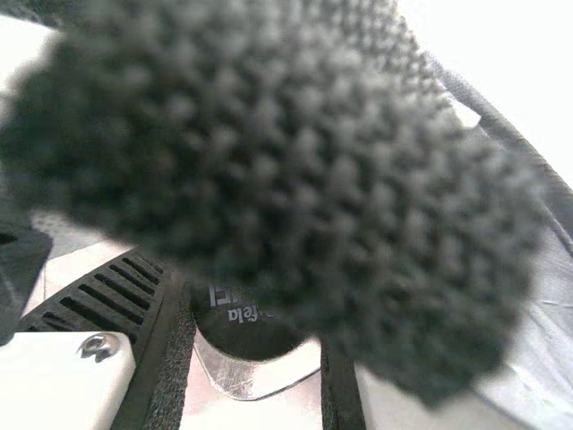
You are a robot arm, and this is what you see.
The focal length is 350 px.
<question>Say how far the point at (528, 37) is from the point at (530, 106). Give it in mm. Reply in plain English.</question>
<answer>The point at (528, 37) and the point at (530, 106) are 58 mm apart.</answer>
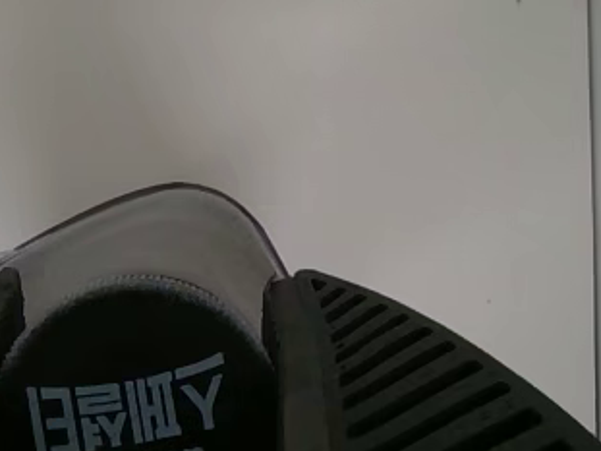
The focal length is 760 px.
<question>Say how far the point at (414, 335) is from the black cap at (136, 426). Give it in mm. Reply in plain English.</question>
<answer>The point at (414, 335) and the black cap at (136, 426) are 37 mm apart.</answer>
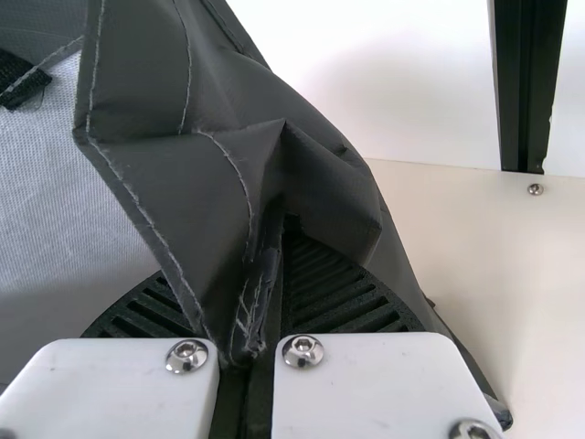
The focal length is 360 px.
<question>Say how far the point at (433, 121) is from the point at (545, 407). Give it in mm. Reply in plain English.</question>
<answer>The point at (433, 121) and the point at (545, 407) are 278 mm apart.</answer>
